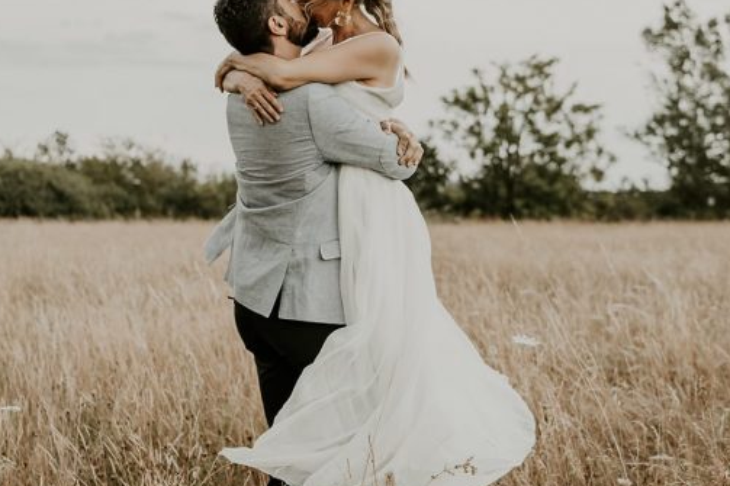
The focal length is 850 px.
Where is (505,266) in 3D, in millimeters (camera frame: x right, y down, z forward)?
(1642, 274, 10054)

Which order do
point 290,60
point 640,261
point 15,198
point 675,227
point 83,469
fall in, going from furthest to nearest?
point 15,198, point 675,227, point 640,261, point 83,469, point 290,60

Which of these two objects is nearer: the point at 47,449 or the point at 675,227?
the point at 47,449

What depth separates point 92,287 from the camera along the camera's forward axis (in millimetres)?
8278

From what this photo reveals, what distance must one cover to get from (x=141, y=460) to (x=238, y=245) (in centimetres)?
113

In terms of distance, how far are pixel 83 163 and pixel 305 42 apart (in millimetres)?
35535

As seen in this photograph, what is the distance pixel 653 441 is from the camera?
4.03m

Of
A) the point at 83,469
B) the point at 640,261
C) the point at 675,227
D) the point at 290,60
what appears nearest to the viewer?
the point at 290,60

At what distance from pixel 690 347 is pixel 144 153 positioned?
32644mm

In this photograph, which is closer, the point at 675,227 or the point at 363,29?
the point at 363,29

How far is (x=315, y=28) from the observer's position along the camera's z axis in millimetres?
2786

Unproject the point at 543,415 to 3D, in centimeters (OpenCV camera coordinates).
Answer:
(81, 79, 389)

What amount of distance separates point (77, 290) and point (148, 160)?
28091 mm

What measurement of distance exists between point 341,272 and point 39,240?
13.2m

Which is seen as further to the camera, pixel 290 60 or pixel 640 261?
pixel 640 261

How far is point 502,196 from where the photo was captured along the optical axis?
3100 centimetres

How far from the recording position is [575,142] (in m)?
31.9

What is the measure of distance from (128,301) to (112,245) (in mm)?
6197

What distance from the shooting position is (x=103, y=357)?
194 inches

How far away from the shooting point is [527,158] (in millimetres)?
31278

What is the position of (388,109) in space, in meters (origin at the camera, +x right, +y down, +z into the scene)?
(0.07, -0.43, 2.78)

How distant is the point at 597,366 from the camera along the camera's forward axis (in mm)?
4846

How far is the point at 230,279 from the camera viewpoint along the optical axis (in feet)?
9.42
